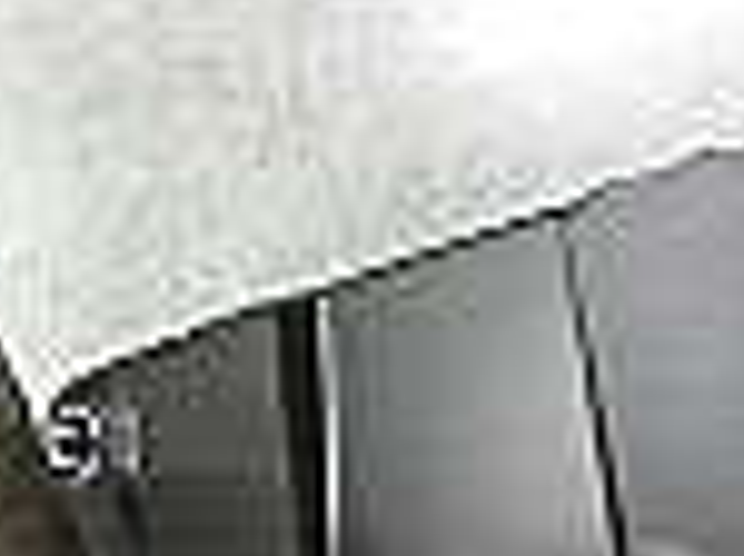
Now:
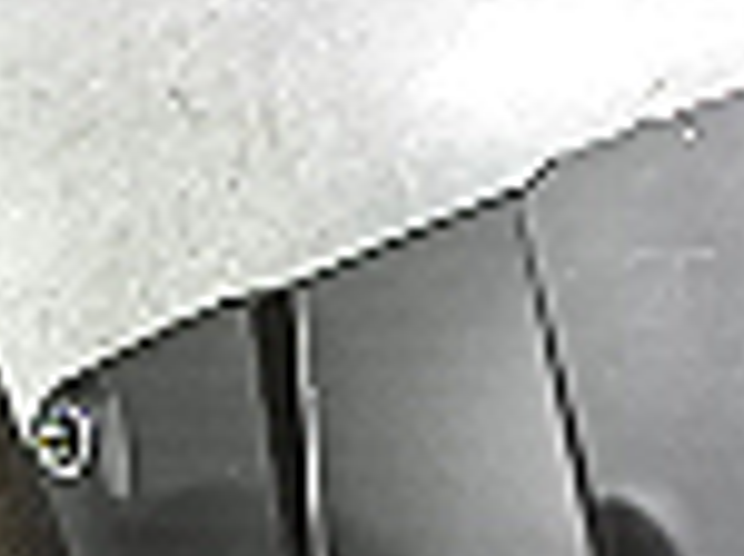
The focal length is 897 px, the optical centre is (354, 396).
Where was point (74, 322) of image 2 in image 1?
[90, 296]
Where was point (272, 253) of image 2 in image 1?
[295, 238]
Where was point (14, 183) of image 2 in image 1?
[30, 148]
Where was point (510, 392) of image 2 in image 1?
[547, 425]
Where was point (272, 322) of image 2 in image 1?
[295, 331]
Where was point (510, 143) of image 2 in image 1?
[551, 135]
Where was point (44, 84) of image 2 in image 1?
[63, 45]
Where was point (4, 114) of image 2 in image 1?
[21, 74]
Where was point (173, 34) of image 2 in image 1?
[199, 0]
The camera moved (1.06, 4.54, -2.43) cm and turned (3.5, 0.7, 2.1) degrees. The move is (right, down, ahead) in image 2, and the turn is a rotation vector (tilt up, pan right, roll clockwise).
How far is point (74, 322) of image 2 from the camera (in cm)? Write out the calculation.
In image 1: (90, 296)
Lens distortion: small
Without the rotation = (90, 296) rotated by (-3.5, -0.7, -2.1) degrees = (77, 361)
Parallax in y = 361 - 322 = 39 px
Pixels from centre = 361 - 396 = -35 px
Depth = (focal length * move down - pixels from centre * move ahead) / parallax = (897 * 4.54 - (-35) * (-2.43)) / 39 = (4072.38 - 85.05) / 39 = 3987.33 / 39 = 102.2 cm
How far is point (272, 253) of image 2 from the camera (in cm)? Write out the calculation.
In image 1: (295, 238)
Lens distortion: small
Without the rotation = (295, 238) rotated by (-3.5, -0.7, -2.1) degrees = (280, 296)
Parallax in y = 296 - 253 = 43 px
Pixels from centre = 296 - 396 = -100 px
Depth = (focal length * move down - pixels from centre * move ahead) / parallax = (897 * 4.54 - (-100) * (-2.43)) / 43 = (4072.38 - 243) / 43 = 3829.38 / 43 = 89.1 cm
